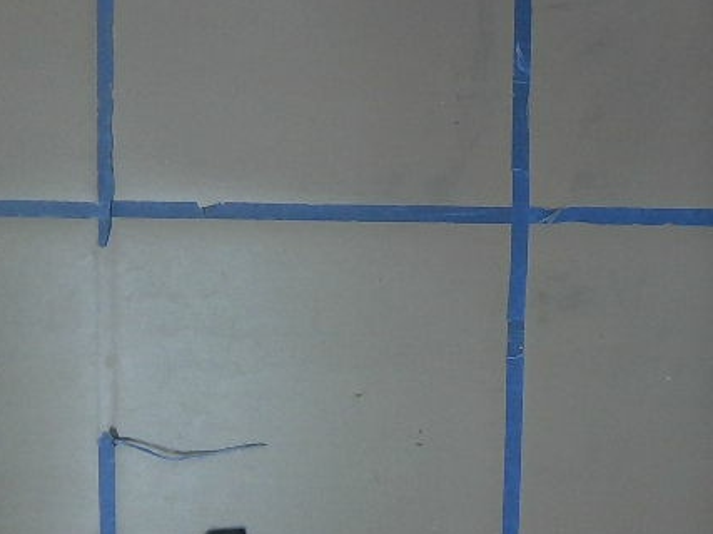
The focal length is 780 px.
[request] What depth would a depth sensor at the camera report for the spot at pixel (212,464)? Roughly is fine. Write numbers in words.
[reply] forty-eight centimetres
[request] Checking: how far is the spot at pixel (22,397) from my camera right now? Roughly is fine. Write numbers in words.
[reply] forty-nine centimetres
[request] How far does the camera sit from the spot at pixel (293,469)? Roughly is fine. Write numbers in words.
[reply] forty-eight centimetres
[request] Report the depth value at the spot at pixel (403,493). Roughly is fine. Write numbers in words.
[reply] forty-seven centimetres
[request] Find the depth of the spot at pixel (222,301). Roughly is fine. Write numbers in words.
[reply] forty-eight centimetres
[request] does the spot at pixel (298,186) sit further than 71 centimetres away from the lens
[reply] no
[request] Need depth of the spot at pixel (319,357) from the camera. Roughly is fine. Write numbers in words.
[reply] forty-seven centimetres
[request] Q: distance between the spot at pixel (293,469) and the spot at pixel (22,397)? Roughly is fine. Write numbers in words.
[reply] seventeen centimetres
